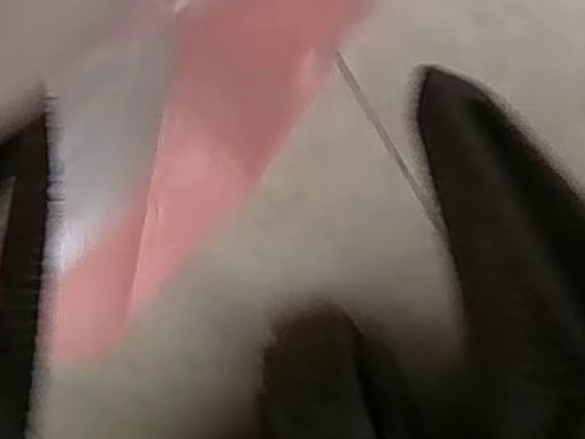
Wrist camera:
| point (399, 393) observed depth | 52.0 centimeters |
| sensor-to-point (328, 341) distance | 51.1 centimeters |
| point (271, 279) depth | 53.8 centimeters |
| point (384, 378) camera distance | 51.4 centimeters |
| lens-to-point (303, 343) distance | 51.7 centimeters |
| depth of point (279, 353) | 51.4 centimeters |
| point (99, 253) distance from viewpoint | 50.2 centimeters |
